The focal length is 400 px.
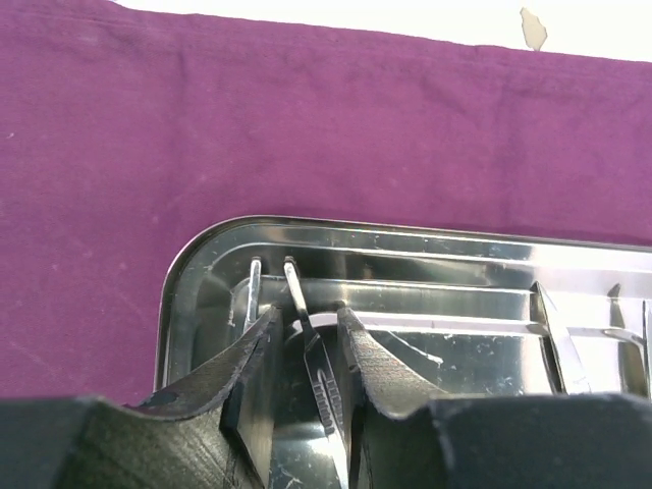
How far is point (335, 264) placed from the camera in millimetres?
150

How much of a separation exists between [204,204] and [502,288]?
121 millimetres

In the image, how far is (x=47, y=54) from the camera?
144 millimetres

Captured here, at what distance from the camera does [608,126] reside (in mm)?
165

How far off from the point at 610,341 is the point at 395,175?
113mm

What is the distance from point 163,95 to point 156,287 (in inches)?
2.83

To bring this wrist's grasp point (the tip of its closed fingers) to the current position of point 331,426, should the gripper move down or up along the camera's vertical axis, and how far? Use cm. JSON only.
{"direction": "down", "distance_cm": 4.3}

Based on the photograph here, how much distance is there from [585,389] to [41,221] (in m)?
0.218

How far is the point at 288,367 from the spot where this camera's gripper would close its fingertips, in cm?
2.2

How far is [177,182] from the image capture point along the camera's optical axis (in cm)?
14.7

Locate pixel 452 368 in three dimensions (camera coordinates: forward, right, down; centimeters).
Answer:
(15.6, 4.7, 4.7)

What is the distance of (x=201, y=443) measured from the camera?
5.1 centimetres

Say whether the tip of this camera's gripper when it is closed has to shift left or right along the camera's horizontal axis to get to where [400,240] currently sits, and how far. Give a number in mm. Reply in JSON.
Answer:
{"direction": "right", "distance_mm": 34}

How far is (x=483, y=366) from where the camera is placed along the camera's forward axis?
0.515 feet

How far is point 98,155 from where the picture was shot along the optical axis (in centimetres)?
14.5

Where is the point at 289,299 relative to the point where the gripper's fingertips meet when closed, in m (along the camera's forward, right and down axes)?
(0.001, -0.008, -0.005)

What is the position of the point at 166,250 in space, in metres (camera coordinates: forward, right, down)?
(0.147, -0.062, 0.001)

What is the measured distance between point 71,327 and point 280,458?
0.298ft

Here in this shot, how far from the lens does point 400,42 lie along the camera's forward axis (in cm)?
15.7

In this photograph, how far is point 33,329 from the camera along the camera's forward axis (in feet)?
0.465

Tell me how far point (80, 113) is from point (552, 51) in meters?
0.190

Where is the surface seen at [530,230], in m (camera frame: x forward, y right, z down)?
(0.160, 0.080, -0.007)

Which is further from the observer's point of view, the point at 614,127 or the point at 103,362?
the point at 614,127
